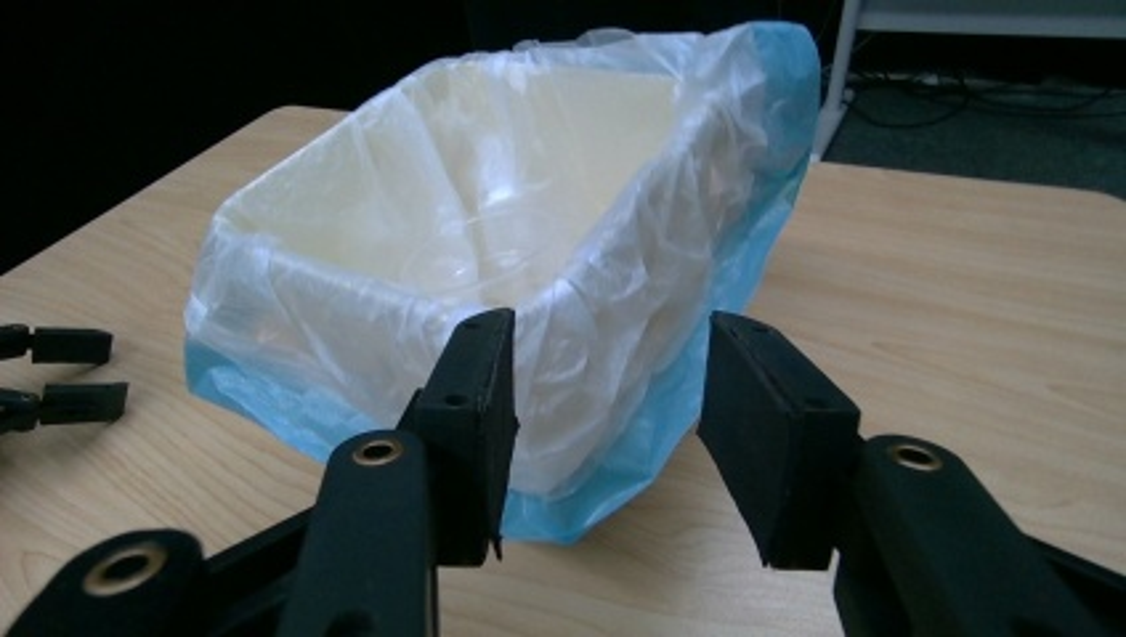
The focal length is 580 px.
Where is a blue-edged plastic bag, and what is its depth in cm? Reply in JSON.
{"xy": [561, 181], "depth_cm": 28.9}
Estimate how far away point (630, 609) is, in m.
0.231
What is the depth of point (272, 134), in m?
0.632
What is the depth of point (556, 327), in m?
0.152
